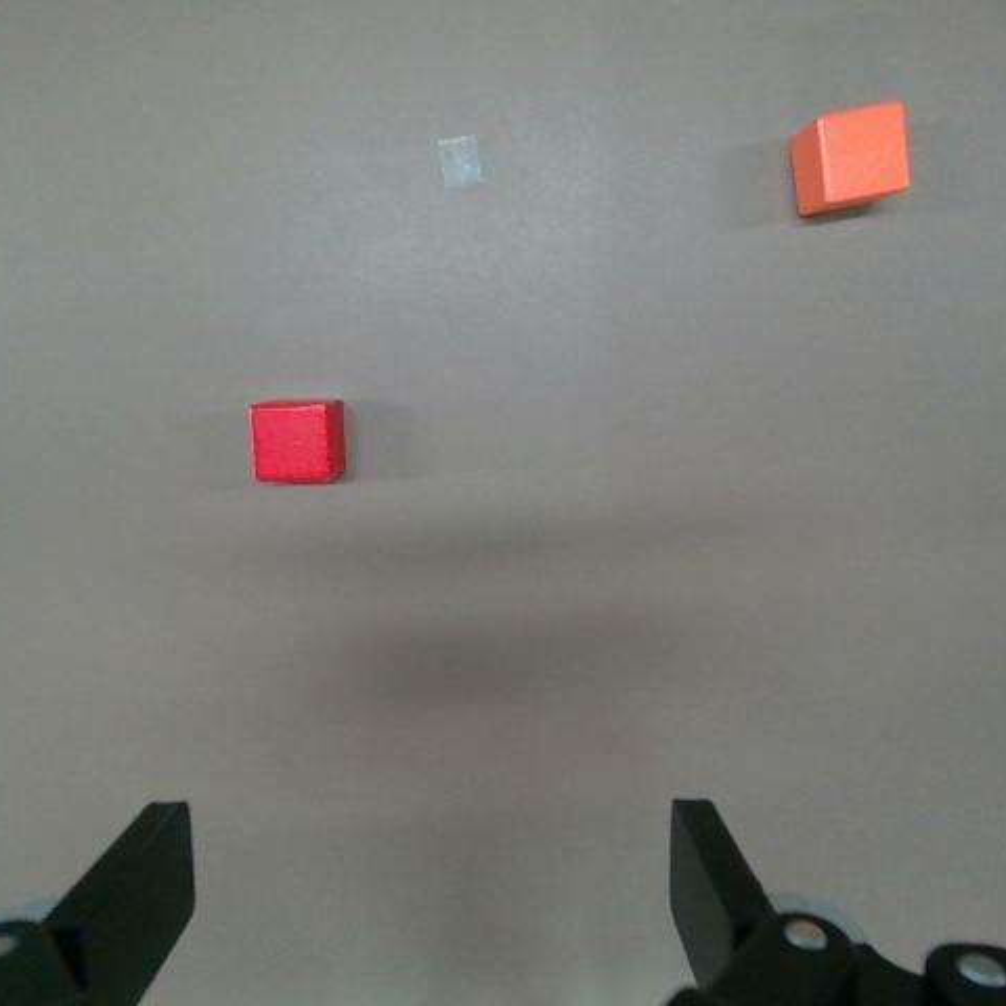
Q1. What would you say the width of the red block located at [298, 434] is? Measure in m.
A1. 0.058

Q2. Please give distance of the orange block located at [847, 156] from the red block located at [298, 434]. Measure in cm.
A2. 36.9

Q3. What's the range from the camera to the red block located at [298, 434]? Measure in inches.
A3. 20.1

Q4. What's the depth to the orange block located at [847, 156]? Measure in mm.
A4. 473

